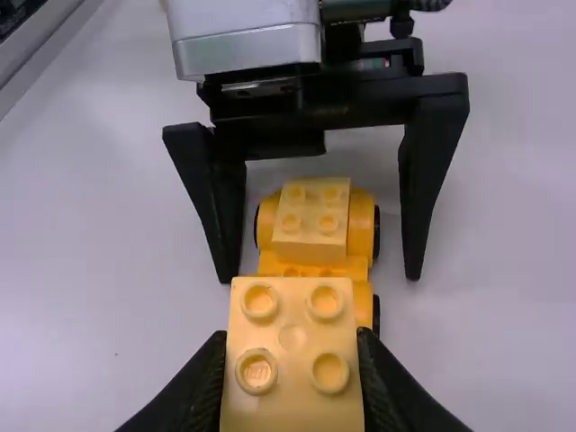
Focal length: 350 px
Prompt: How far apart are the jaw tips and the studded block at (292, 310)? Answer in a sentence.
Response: The studded block at (292, 310) lies roughly 1.3 centimeters from the fingertips.

